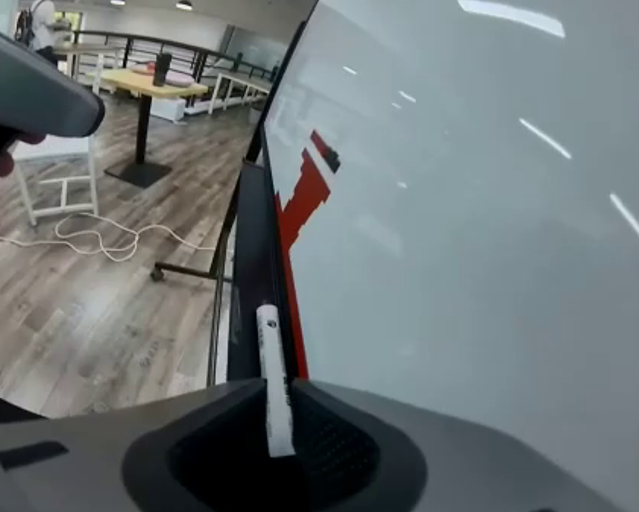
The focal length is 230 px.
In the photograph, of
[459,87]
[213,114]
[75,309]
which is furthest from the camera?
[213,114]

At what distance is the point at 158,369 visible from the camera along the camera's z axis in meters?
0.70

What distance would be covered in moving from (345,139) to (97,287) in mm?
1209

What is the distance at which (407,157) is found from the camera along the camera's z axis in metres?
0.13

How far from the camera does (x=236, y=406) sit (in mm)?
76

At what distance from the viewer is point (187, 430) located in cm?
5.2

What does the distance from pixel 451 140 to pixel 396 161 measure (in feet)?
0.12

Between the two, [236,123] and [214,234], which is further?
[236,123]

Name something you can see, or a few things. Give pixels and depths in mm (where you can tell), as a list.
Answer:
- whiteboard marker [267, 366]
- tray [248, 245]: 235 mm

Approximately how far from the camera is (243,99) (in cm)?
406.4

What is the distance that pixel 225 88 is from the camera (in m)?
3.34

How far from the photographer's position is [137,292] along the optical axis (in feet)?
2.83

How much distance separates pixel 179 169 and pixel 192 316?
4.828ft

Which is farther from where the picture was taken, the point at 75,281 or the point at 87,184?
the point at 87,184

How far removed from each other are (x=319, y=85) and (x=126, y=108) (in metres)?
3.68

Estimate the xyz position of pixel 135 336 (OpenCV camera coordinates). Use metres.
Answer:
(-0.757, 0.339, 0.734)

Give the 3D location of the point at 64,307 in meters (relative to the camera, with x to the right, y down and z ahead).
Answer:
(-1.079, 0.216, 0.603)

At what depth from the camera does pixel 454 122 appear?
103 mm
